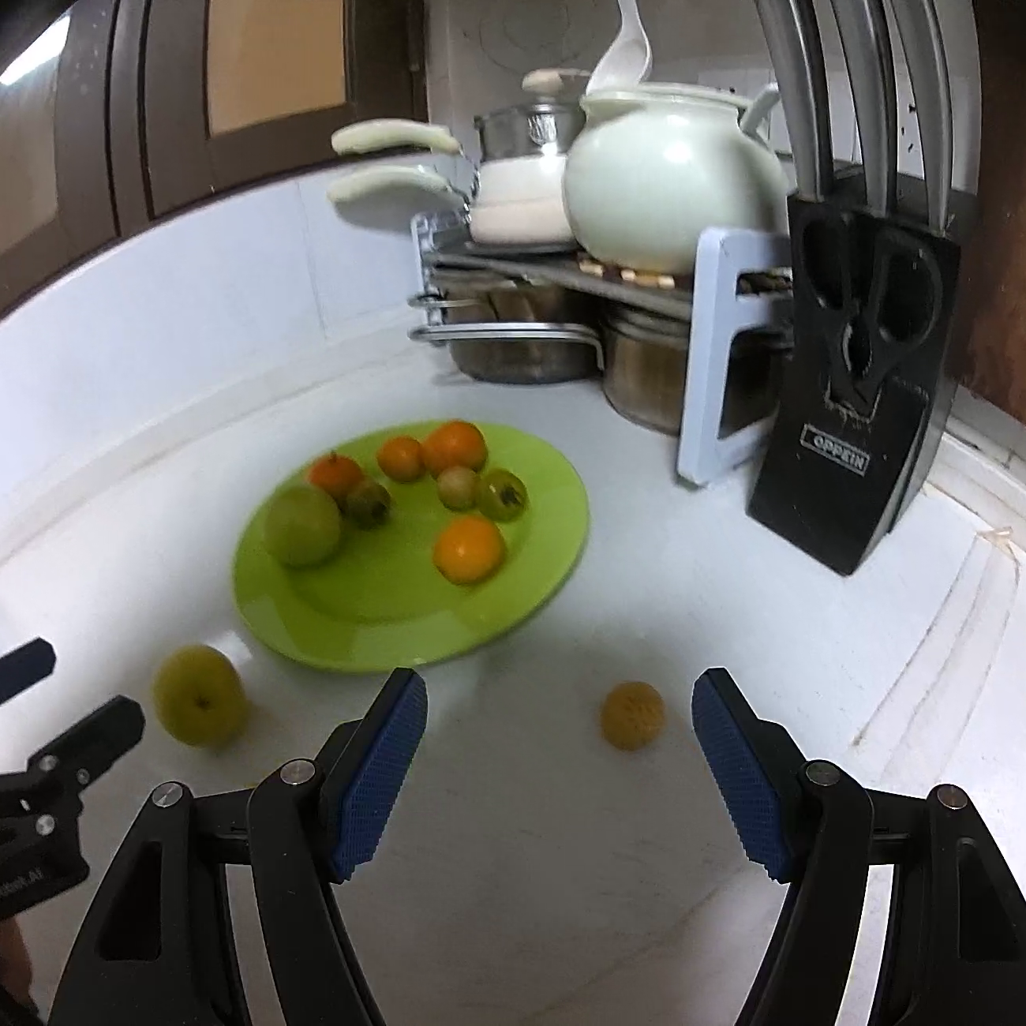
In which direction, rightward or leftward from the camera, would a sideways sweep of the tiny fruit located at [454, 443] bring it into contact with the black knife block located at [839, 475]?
rightward
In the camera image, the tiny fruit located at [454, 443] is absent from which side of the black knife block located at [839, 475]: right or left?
right
